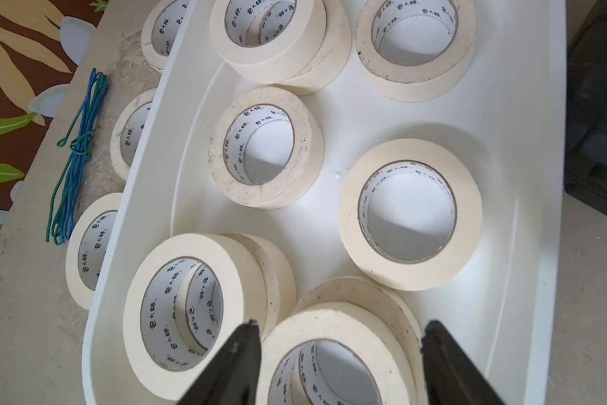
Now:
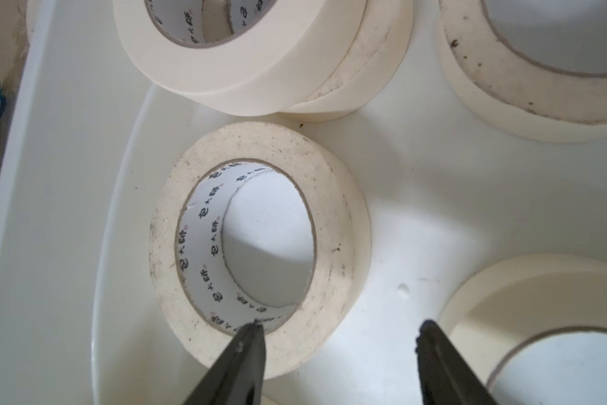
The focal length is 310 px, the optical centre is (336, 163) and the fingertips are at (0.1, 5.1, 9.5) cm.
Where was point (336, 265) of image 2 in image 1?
[303, 147]
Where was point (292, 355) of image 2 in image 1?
[280, 189]
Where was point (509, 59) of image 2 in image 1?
[380, 59]
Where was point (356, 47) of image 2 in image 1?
[319, 53]
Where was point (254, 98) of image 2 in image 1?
[270, 72]
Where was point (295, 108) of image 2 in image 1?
[289, 81]
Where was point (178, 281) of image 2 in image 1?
[223, 163]
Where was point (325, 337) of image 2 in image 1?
[296, 188]
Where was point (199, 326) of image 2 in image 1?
[233, 182]
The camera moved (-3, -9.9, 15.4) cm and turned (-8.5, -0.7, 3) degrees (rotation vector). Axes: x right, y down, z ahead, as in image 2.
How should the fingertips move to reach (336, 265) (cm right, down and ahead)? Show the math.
In image 1: (303, 147)
Lens distortion: small
With the camera's turn undone = (303, 147) rotated by (8.5, 0.7, -3) degrees = (304, 102)
Shift in y = 102 − 265 = -163 px
Pixels from centre = 102 − 163 = -61 px
Depth = (focal length × move down − pixels from centre × move ahead) / shift = (310 × (-9.9) − (-61) × 15.4) / (-163) = (-3069 − (-939.4)) / (-163) = -2129.6 / (-163) = 13.1 cm
Right of the camera ≈ 0.0 cm
Down from the camera ≈ 4.0 cm
From the fingertips = (right, down, depth) − fingertips = (0.0, 4.0, 13.1) − (0.1, 5.1, 9.5) = (-0.1, -1.1, 3.6) cm
Between the fingers? no
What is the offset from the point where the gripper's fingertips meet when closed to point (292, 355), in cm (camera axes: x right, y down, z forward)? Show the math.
In image 1: (280, 189)
Lens distortion: small
With the camera's turn undone = (280, 189) rotated by (8.5, 0.7, -3) degrees = (284, 146)
Shift in y = 146 − 355 = -209 px
Pixels from centre = 146 − 163 = -17 px
Depth = (focal length × move down − pixels from centre × move ahead) / shift = (310 × (-9.9) − (-17) × 15.4) / (-209) = (-3069 − (-261.8)) / (-209) = -2807.2 / (-209) = 13.4 cm
Right of the camera ≈ -1.9 cm
Down from the camera ≈ 7.7 cm
From the fingertips = (right, down, depth) − fingertips = (-1.9, 7.7, 13.4) − (0.1, 5.1, 9.5) = (-2.0, 2.6, 3.9) cm
Between the fingers? no
